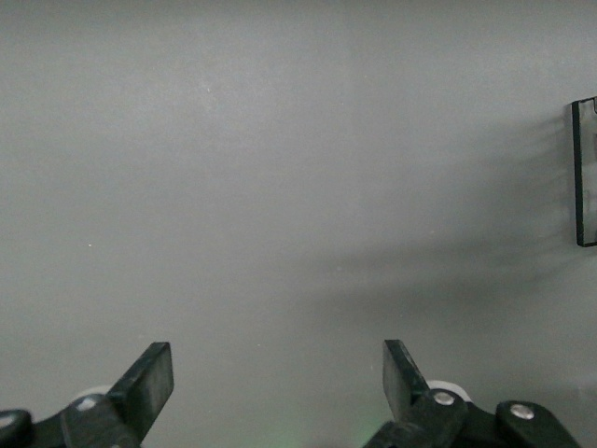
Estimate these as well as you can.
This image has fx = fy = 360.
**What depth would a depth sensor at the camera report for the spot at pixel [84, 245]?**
In this image, the depth of the spot at pixel [84, 245] is roughly 564 mm.

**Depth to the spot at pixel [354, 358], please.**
Relative to the camera, the spot at pixel [354, 358] sits at a depth of 604 mm.

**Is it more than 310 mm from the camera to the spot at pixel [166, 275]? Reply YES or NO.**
YES

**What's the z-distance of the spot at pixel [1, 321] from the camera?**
The estimated depth of the spot at pixel [1, 321] from the camera is 585 mm.

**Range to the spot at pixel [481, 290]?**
The range from the camera to the spot at pixel [481, 290] is 586 mm.

